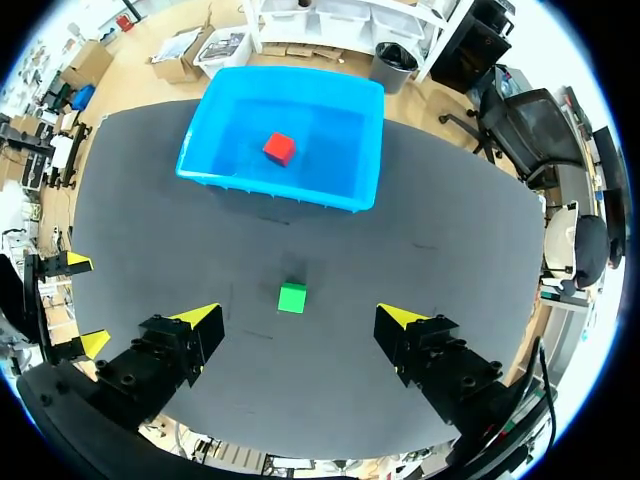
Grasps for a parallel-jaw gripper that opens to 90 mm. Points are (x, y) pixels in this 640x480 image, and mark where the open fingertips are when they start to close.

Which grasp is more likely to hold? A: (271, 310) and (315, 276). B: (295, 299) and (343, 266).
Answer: A

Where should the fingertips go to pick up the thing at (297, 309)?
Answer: [[274, 292], [314, 297]]

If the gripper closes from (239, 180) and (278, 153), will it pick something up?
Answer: No

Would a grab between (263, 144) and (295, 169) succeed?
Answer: Yes

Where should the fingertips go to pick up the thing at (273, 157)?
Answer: [[252, 163], [307, 138]]

